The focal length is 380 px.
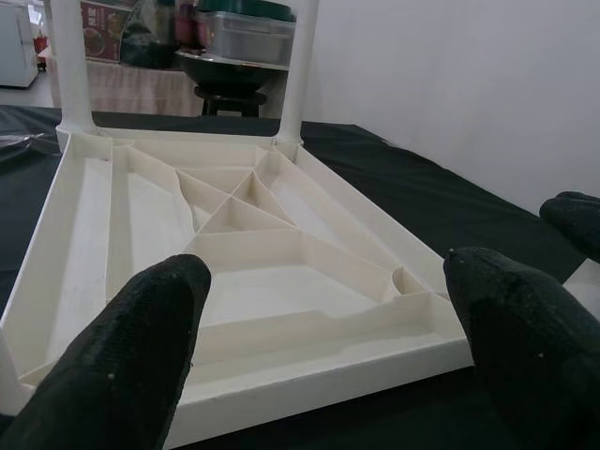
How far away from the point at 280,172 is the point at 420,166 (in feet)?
1.172

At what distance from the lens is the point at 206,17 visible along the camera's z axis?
1170mm

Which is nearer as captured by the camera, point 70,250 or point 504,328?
point 504,328

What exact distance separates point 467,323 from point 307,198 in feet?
1.367

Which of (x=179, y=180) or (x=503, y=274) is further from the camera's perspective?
(x=179, y=180)

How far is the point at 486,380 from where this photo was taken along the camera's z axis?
8.3cm

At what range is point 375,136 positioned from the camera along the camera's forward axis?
936 millimetres

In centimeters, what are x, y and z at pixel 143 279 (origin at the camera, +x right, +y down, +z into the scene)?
(-3.3, 1.2, 7.9)

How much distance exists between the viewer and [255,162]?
558 mm

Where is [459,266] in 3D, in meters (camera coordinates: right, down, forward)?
(0.037, 0.011, 0.092)

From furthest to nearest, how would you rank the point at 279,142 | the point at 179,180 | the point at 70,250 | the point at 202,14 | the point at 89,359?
the point at 202,14, the point at 279,142, the point at 179,180, the point at 70,250, the point at 89,359

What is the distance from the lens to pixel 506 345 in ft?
0.248

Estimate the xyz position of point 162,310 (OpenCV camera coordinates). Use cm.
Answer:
(-2.8, 1.8, 7.5)

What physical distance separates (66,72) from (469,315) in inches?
22.95

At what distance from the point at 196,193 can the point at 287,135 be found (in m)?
0.287

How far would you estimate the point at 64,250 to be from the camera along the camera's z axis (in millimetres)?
297

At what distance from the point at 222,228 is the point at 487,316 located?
316 mm

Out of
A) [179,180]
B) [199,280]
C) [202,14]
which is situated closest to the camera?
[199,280]

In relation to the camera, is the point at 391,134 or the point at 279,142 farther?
the point at 391,134

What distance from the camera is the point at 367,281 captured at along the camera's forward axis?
1.048 ft

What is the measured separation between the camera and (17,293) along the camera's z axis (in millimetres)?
207

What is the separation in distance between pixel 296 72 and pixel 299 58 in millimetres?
21

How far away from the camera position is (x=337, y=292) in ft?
1.054
